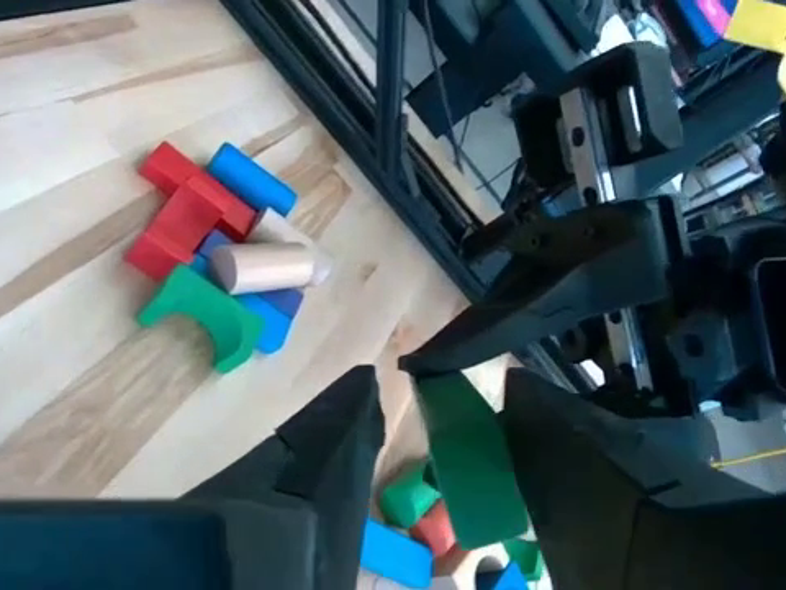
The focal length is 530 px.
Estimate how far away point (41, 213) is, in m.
0.280
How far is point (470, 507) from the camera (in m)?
0.103
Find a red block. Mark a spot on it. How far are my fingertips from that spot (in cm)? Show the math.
Where the fingertips would meet: pixel (446, 386), depth ≈ 10.9 cm
Red block: pixel (156, 254), depth ≈ 29.5 cm
Forward = object depth − fingertip depth = 29.5 − 10.9 = 18.6 cm
Right of the fingertips ≈ -14.4 cm
Down from the fingertips ≈ -4.1 cm
Straight-line distance = √(forward² + right² + down²) = √(18.6² + (-14.4)² + (-4.1)²) = 23.9 cm
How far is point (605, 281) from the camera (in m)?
0.154
